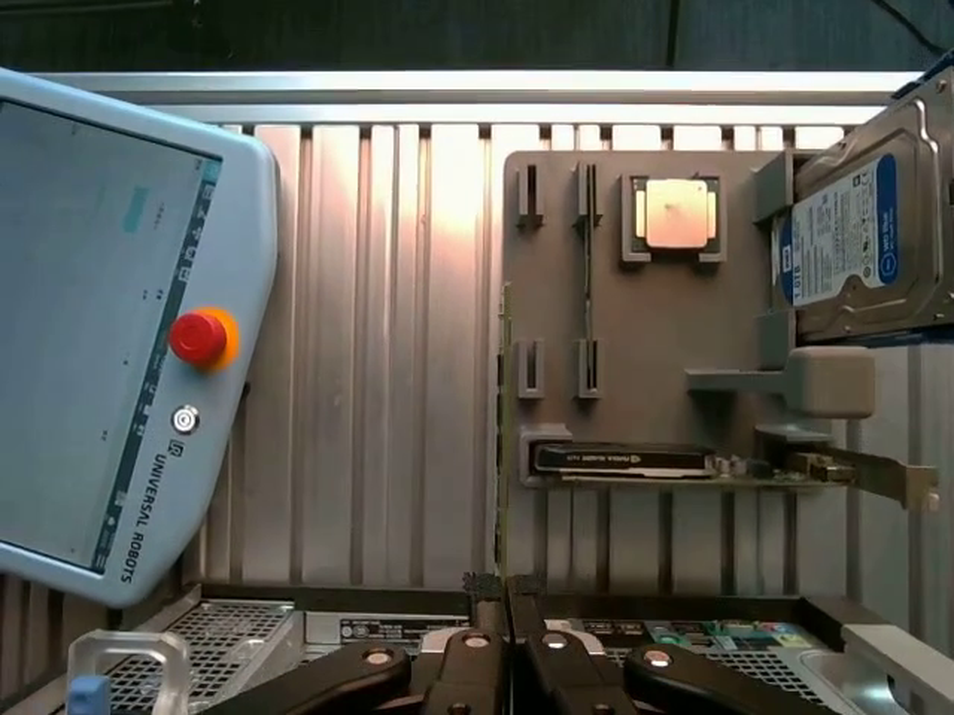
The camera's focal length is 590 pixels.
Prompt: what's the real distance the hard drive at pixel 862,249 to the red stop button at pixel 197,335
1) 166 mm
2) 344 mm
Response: 2) 344 mm

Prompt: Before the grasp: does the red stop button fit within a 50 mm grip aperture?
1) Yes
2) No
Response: 1) Yes

